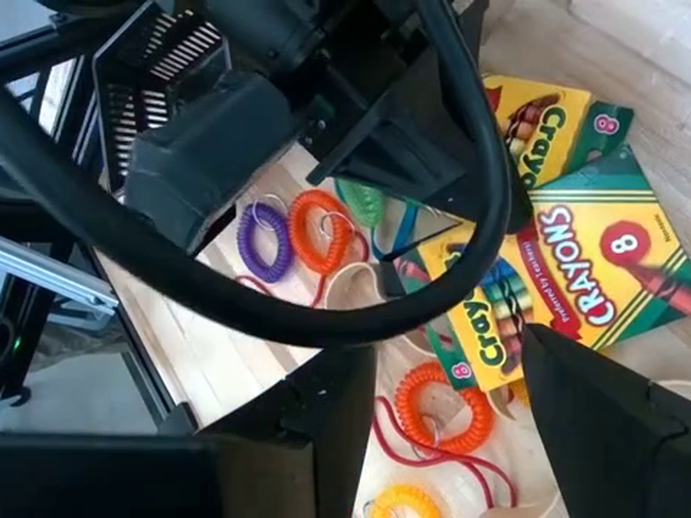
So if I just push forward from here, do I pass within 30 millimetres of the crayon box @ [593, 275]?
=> No.
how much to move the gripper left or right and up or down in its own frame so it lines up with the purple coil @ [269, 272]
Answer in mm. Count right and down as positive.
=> -103, 62
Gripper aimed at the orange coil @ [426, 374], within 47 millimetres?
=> No.
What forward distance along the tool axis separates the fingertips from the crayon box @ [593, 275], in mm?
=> 78
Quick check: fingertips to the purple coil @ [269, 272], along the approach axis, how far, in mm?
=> 196
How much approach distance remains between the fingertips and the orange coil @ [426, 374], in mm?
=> 117
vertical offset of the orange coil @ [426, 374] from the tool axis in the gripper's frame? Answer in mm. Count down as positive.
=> 89
